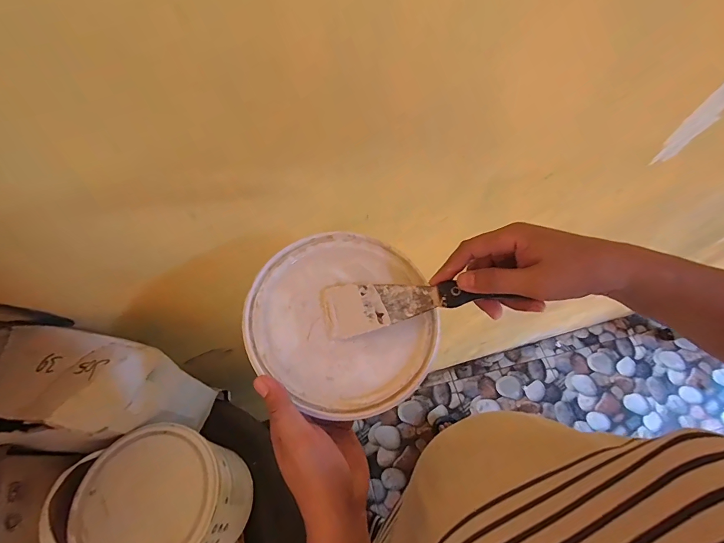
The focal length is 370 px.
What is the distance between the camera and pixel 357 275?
371mm

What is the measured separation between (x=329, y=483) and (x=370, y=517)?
116.0 centimetres

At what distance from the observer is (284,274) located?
360 millimetres

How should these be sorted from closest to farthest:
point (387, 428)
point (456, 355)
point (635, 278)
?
1. point (635, 278)
2. point (387, 428)
3. point (456, 355)

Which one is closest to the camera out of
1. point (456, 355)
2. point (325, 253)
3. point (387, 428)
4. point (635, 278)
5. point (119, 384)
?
point (635, 278)

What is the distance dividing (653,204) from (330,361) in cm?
154.1

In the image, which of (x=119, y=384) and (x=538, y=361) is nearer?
(x=119, y=384)

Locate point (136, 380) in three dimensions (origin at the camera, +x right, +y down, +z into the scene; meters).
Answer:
(-0.271, 0.131, 0.443)

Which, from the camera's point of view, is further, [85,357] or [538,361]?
[538,361]

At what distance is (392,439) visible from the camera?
1.36 m

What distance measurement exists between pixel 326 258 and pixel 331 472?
0.19 metres

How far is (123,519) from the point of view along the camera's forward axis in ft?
1.54

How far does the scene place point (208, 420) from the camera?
0.70 m

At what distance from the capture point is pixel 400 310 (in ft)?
1.11

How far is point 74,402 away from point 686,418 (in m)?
1.87

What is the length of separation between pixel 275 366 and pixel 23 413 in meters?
0.33

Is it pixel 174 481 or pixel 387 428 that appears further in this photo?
pixel 387 428

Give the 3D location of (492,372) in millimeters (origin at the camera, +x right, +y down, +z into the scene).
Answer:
(526, 407, 1476)

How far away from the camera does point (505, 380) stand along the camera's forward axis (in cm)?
146.3

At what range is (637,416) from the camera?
4.518ft

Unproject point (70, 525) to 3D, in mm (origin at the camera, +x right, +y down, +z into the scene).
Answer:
(-358, 312, 451)

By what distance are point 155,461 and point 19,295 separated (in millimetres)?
271

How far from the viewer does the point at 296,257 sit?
0.37m
